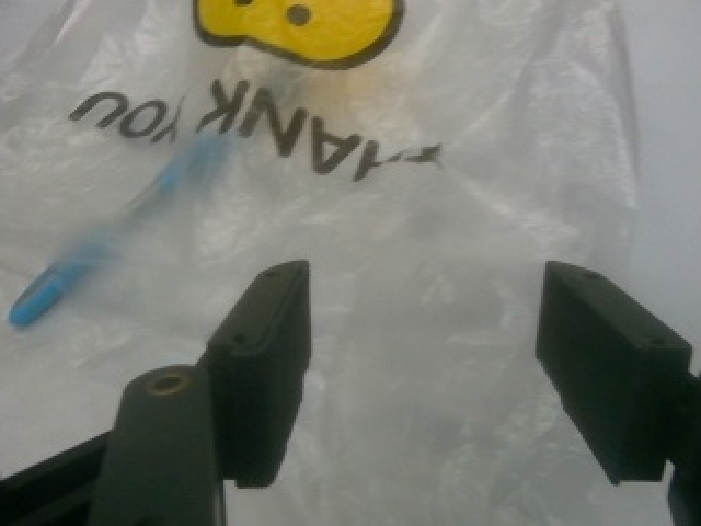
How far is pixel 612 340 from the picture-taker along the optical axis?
73 mm

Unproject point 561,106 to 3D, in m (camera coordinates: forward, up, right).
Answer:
(0.242, 0.082, 0.111)

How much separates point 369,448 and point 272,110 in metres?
0.176

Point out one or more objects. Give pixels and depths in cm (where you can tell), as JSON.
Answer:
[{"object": "stick", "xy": [44, 294], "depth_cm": 20.5}, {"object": "film", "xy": [434, 272]}]

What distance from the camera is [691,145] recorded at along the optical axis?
235 millimetres

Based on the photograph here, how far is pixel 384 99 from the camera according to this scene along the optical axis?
0.258 meters

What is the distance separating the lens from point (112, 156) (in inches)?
9.82

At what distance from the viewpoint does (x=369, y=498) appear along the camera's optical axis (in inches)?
6.12

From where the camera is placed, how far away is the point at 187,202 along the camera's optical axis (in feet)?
0.745

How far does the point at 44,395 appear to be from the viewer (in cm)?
18.4

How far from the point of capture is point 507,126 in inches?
9.37

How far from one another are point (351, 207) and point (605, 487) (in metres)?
0.146

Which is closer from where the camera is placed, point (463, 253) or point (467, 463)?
point (467, 463)

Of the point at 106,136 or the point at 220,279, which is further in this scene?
the point at 106,136

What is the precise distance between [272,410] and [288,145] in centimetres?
18.6

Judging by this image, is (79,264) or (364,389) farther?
(79,264)

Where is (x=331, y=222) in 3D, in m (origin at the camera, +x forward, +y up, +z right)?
(0.213, 0.018, -0.008)

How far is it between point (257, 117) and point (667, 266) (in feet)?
0.685
